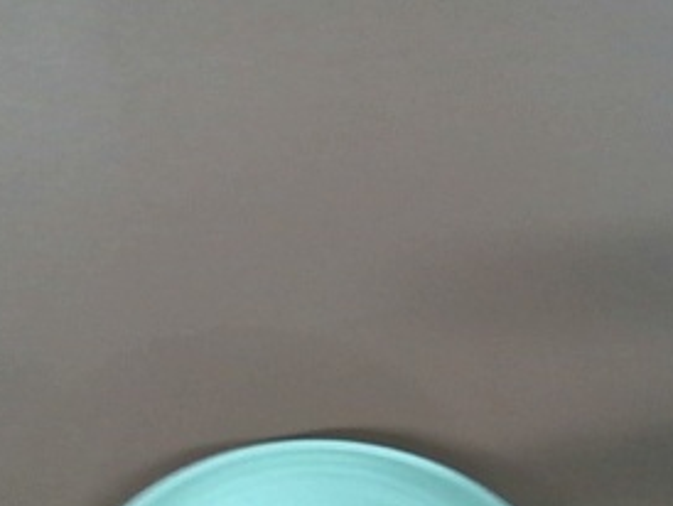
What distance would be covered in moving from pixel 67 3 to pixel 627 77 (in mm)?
187

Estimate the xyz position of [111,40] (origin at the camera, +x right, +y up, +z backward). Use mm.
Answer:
(-75, 70, -323)

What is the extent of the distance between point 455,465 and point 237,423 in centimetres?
8.0

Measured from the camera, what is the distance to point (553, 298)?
13.11 inches

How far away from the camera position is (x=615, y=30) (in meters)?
0.32

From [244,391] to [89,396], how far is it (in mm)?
56

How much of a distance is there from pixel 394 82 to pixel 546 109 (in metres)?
0.05

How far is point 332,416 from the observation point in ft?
1.11

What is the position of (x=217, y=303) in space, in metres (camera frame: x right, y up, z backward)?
(-0.042, -0.018, -0.333)

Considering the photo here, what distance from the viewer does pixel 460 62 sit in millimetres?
324

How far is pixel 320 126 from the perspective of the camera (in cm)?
32.6

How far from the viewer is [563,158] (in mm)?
328

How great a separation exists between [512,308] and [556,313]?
0.051 ft

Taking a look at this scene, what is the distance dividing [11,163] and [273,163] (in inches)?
3.56

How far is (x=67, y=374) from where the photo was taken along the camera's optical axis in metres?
0.34

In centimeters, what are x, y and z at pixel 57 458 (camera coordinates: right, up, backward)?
(-10.2, -7.5, -34.0)

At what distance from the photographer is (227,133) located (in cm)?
32.6

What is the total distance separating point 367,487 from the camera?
1.089ft
